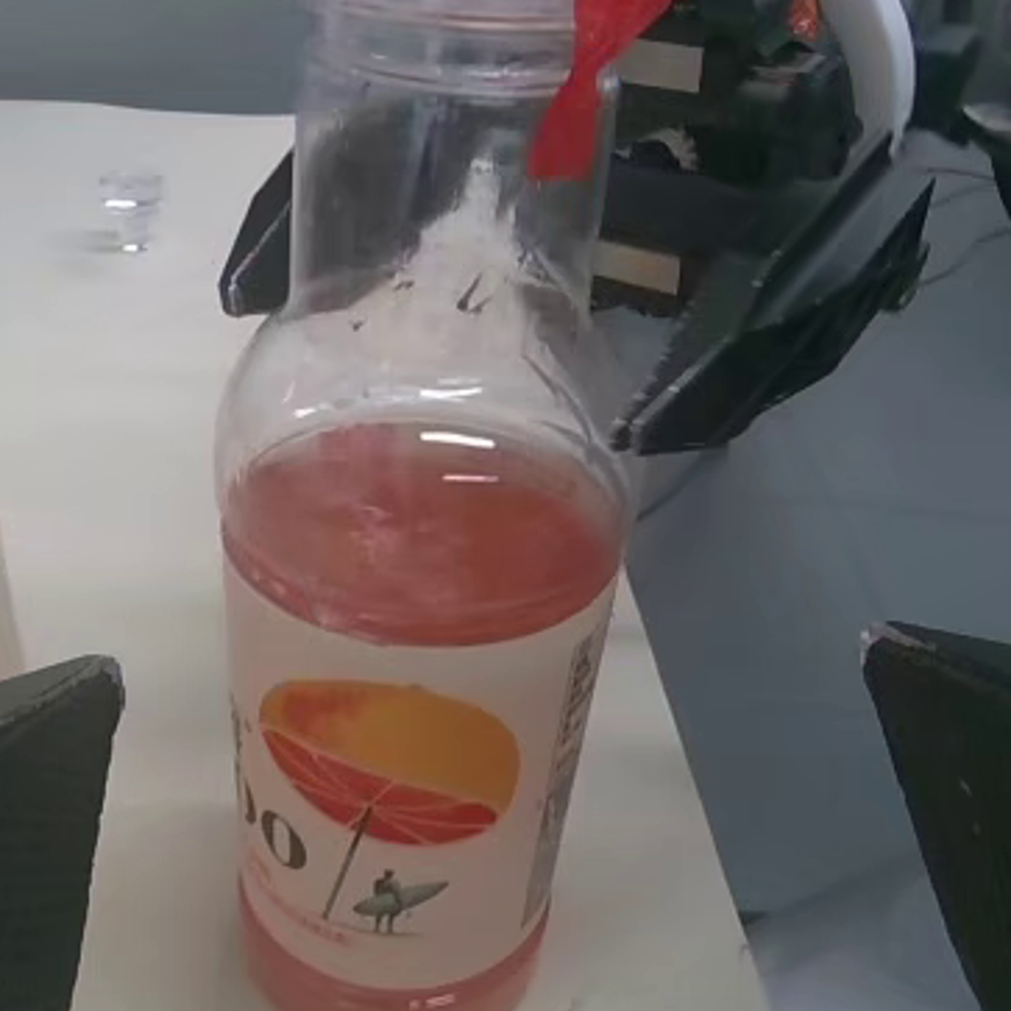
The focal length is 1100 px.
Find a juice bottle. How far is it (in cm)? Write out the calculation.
Location: (402, 736)
Opposite edges: (217, 474), (624, 486)
Size in pixels = √((624 − 217)² + (486 − 474)²) = 407 px
True size ≈ 5.7 cm
Depth = focal length × true size ÷ size in pixels = 1100 × 5.7 ÷ 407 = 15.4 cm
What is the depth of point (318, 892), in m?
0.18
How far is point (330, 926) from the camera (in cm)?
18.8
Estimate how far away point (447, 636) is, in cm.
15.2
